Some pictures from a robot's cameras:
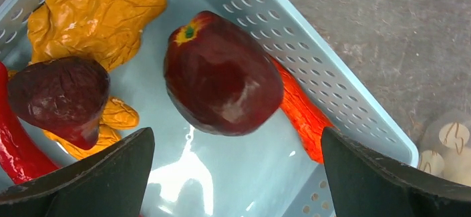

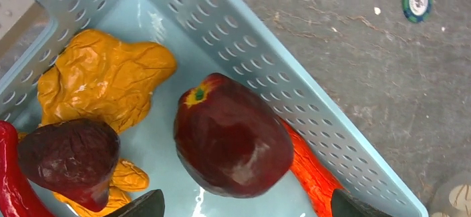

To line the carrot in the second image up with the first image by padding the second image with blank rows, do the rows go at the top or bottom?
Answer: Bottom.
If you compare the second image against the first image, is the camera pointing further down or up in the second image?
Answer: Up.
